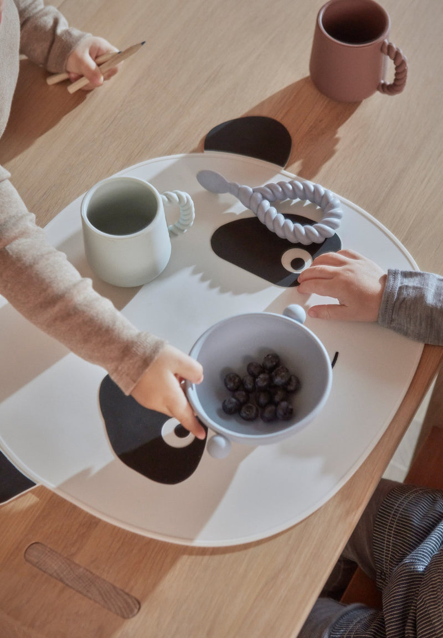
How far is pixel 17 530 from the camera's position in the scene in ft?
1.90

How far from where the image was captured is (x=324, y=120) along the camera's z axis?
2.64 feet

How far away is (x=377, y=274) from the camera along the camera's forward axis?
67 cm

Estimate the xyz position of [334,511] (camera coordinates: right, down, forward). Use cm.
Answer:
(11, 19, 57)

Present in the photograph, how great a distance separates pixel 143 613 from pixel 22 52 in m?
0.74

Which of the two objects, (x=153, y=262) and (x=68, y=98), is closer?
(x=153, y=262)

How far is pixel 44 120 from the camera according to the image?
815 millimetres

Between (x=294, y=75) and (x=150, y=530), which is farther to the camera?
(x=294, y=75)

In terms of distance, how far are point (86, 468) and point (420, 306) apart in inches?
15.4

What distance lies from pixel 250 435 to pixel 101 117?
52cm

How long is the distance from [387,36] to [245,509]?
591 millimetres

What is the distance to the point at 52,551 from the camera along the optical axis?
57 centimetres

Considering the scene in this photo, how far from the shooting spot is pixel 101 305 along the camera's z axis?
0.57m

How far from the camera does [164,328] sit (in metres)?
0.66

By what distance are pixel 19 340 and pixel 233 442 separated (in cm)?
27

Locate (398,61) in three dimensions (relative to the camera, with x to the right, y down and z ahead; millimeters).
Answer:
(221, -321, 732)

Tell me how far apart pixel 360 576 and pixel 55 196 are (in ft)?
2.10

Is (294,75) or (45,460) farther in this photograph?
(294,75)

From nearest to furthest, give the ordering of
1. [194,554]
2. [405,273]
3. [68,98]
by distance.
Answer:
[194,554]
[405,273]
[68,98]

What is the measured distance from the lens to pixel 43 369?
0.65 metres

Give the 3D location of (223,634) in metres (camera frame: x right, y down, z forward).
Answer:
(0.00, 0.28, 0.53)

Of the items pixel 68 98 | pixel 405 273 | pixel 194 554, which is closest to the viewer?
pixel 194 554

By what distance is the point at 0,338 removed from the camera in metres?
0.67
